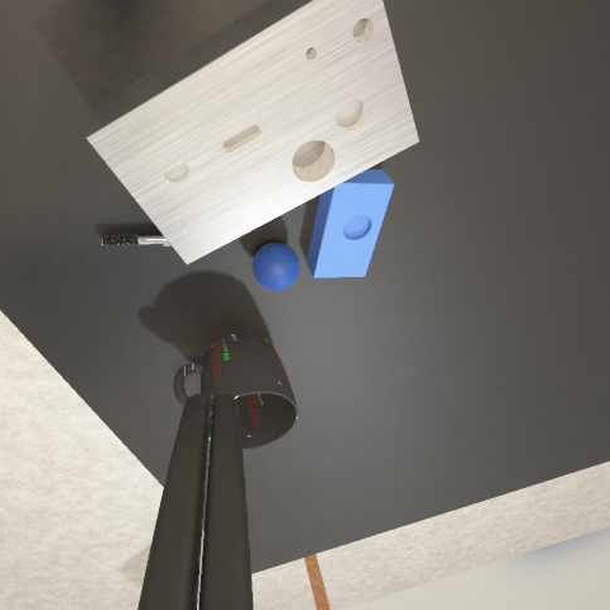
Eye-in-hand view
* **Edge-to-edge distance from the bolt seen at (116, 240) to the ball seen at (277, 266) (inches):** 3 inches
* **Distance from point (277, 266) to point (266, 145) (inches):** 4 inches
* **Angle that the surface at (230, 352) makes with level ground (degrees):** 84°
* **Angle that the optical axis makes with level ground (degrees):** 46°
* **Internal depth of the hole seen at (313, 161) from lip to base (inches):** 1 inch
